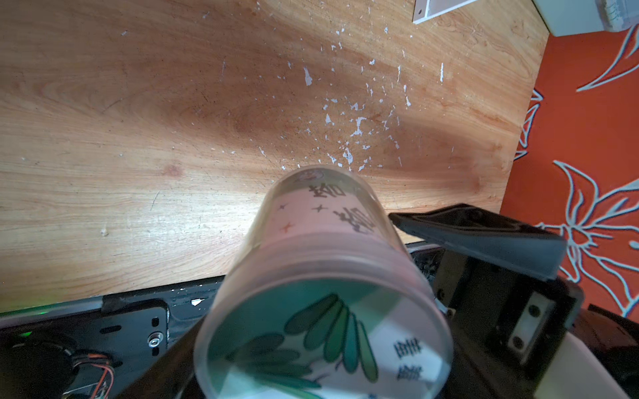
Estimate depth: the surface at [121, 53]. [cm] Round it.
18cm or so.
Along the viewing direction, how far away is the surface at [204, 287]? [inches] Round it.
I'd say 10in.
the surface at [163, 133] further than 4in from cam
Yes
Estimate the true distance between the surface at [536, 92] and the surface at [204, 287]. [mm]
About 837mm, straight-line.
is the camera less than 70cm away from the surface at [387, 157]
Yes
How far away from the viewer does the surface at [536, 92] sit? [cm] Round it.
It's 58cm away.
